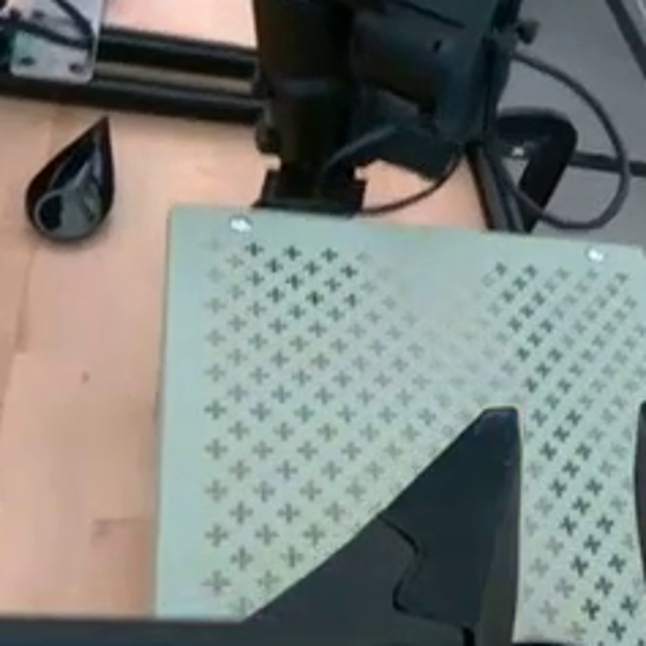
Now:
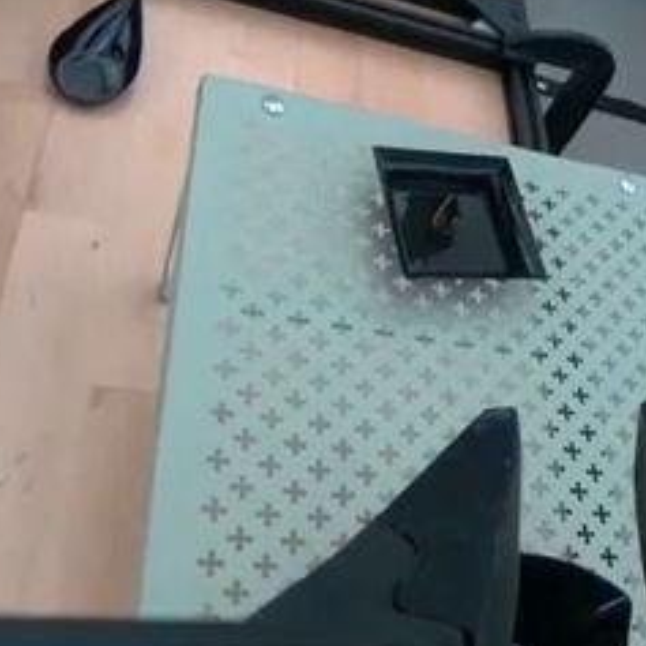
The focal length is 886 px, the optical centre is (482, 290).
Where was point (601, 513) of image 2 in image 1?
[603, 586]
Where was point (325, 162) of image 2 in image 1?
[296, 272]
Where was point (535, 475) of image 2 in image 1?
[534, 556]
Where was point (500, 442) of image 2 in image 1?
on the gripper
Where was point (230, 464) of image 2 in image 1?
[228, 588]
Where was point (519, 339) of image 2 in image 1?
hidden
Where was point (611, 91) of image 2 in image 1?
[584, 150]
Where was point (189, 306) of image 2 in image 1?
[174, 435]
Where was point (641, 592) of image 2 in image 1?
out of view
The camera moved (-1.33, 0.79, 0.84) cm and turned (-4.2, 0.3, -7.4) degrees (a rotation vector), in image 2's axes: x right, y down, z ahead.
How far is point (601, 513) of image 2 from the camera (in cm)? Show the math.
Match in image 1: (603, 586)
Lens distortion: small
With the camera's turn undone = (603, 586) rotated by (4.2, -0.3, 7.4) degrees = (562, 528)
Disparity in x = 562 - 601 = -39 px
Pixels from centre = 562 - 482 = 80 px
Depth = (focal length * move right - pixels from centre * move ahead) / disparity = (886 * (-1.33) - 80 * 0.84) / (-39) = (-1178.38 - 67.2) / (-39) = -1245.58 / (-39) = 31.9 cm
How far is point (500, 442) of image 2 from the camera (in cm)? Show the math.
Match in image 1: it moves with the camera, so can't triangulate
Depth by eye ≈ 9.2 cm
